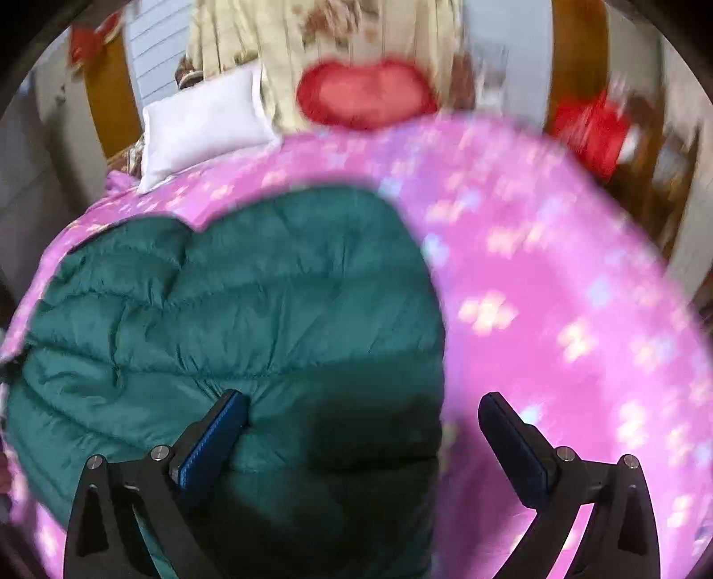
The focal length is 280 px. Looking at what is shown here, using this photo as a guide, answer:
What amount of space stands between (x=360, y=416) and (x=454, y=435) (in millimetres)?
77

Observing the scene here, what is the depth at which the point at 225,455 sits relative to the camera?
0.088 meters

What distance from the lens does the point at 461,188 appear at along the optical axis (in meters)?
0.350

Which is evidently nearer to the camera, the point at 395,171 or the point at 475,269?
the point at 475,269

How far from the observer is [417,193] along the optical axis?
0.340 meters

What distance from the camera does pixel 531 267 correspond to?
239 millimetres

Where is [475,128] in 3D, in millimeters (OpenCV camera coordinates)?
(318, -513, 572)

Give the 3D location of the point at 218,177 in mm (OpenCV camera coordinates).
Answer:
(-298, -293, 473)

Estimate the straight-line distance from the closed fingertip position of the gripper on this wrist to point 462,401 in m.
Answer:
0.078

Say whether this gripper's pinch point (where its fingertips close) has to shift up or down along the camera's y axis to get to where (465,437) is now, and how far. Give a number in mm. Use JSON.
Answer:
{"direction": "down", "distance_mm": 39}

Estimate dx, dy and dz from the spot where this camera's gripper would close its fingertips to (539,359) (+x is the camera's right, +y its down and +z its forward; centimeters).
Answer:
(13.8, -0.3, 4.8)

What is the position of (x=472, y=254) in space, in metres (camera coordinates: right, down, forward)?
(0.114, -0.062, 0.255)

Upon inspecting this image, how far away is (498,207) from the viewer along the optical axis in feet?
1.031

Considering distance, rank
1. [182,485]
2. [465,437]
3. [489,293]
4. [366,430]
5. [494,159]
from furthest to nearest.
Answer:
[494,159], [489,293], [465,437], [366,430], [182,485]

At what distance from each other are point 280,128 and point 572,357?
933 mm

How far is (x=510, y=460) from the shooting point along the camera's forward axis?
0.076 meters

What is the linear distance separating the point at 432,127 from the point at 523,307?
638 millimetres

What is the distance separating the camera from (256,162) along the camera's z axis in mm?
497

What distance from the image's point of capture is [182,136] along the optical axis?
20.13 inches

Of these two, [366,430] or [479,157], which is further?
[479,157]

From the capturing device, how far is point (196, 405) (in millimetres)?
124

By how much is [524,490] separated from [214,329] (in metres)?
0.166

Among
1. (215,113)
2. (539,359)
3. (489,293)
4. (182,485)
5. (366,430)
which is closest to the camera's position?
(182,485)

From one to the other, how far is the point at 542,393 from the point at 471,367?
0.060 m

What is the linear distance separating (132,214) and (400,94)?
824 mm

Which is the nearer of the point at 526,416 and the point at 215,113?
the point at 526,416

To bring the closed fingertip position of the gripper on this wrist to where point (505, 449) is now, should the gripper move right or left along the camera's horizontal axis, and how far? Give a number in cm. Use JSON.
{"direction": "right", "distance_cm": 5.2}
